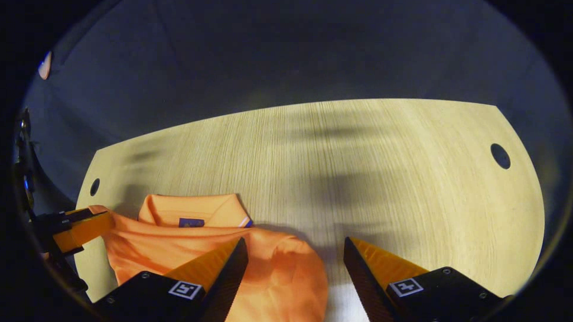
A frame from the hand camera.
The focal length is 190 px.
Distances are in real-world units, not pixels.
range point (250,73) to point (256,236): 0.224 metres
point (311,192) vs point (256,236) farther: point (311,192)
measured depth of point (230,49): 0.187 metres
point (306,75) depth value: 0.231 metres
depth at point (440,144): 0.200 metres
depth reading for point (250,73): 0.228 metres
